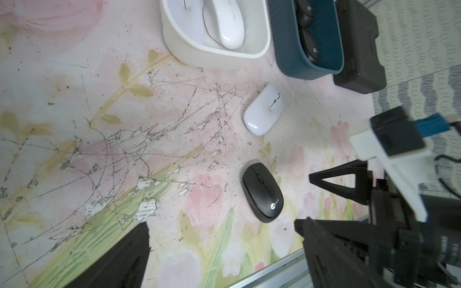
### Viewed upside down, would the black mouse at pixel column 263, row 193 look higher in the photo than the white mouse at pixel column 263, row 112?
Yes

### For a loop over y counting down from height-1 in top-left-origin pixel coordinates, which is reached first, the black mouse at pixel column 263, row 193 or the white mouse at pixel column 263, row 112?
The black mouse

